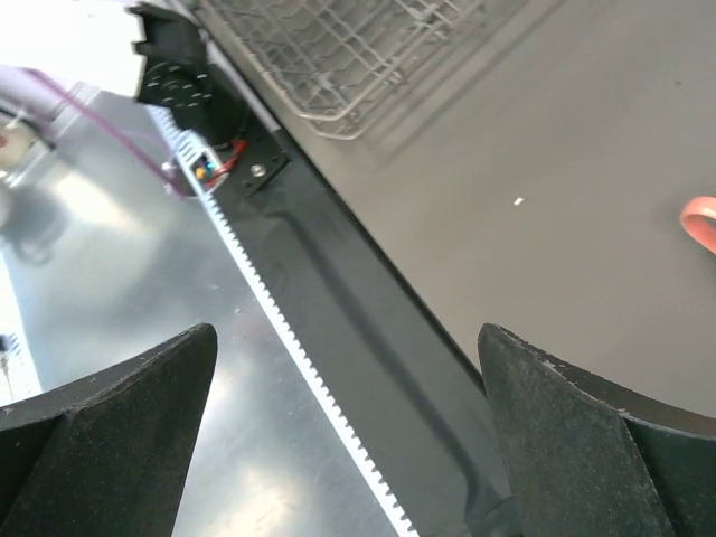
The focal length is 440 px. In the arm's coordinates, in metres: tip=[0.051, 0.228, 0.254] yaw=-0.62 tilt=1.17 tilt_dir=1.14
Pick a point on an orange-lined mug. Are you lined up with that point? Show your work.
Orange-lined mug: at (699, 209)
Spot straight below the gripper: (468, 365)
Error right in the image ≈ 0.157 m
Error up in the image ≈ 0.086 m
Image right, in the arm's axes = (cos(yaw), sin(yaw)) = (cos(-0.62), sin(-0.62)) = (0.814, -0.581)
Image up, in the arm's axes = (-sin(yaw), cos(yaw)) = (0.581, 0.814)
Move = error right × image right + error up × image up = 0.157 × (0.814, -0.581) + 0.086 × (0.581, 0.814) = (0.178, -0.021) m
New position = tip + move = (0.051, 0.228) + (0.178, -0.021) = (0.229, 0.207) m
Distance to move = √(0.178² + (-0.021)²) = 0.179 m
Lined up (within 0.02 m)? 0.179 ≥ 0.02, so no
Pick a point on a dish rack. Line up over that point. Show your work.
Dish rack: at (337, 58)
Spot straight below the gripper: (468, 365)
Error right in the image ≈ -0.119 m
Error up in the image ≈ 0.334 m
Image right, in the arm's axes = (cos(yaw), sin(yaw)) = (cos(-0.62), sin(-0.62)) = (0.814, -0.581)
Image up, in the arm's axes = (-sin(yaw), cos(yaw)) = (0.581, 0.814)
Move = error right × image right + error up × image up = -0.119 × (0.814, -0.581) + 0.334 × (0.581, 0.814) = (0.097, 0.341) m
New position = tip + move = (0.051, 0.228) + (0.097, 0.341) = (0.148, 0.569) m
Distance to move = √(0.097² + 0.341²) = 0.355 m
Lined up to begin with (within 0.02 m)? 0.355 ≥ 0.02, so no
